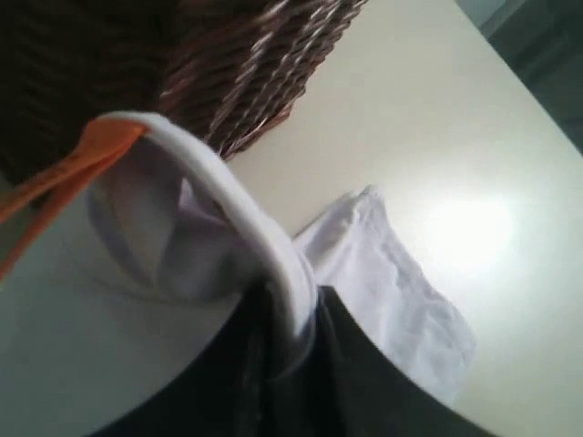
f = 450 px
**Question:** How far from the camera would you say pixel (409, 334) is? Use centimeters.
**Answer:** About 41.1cm.

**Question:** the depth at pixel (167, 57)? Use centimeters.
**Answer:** About 17.2cm.

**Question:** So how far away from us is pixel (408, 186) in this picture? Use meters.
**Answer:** About 0.518m.

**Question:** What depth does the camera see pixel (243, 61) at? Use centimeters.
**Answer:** About 21.9cm.

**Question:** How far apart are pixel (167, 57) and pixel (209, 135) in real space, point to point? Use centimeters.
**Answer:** About 10.6cm.

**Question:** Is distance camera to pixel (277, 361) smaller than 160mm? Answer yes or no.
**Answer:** Yes.

